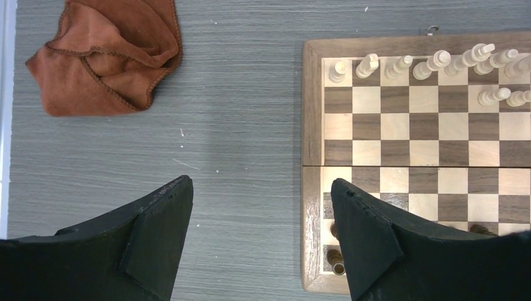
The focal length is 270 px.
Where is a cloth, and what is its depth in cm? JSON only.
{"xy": [98, 68], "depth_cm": 31.0}
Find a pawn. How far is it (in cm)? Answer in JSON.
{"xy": [489, 97], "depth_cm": 27.5}
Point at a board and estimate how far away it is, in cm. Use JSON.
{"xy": [402, 135], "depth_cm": 29.5}
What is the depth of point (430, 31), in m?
0.316
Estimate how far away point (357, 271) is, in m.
0.106
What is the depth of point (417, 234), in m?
0.067
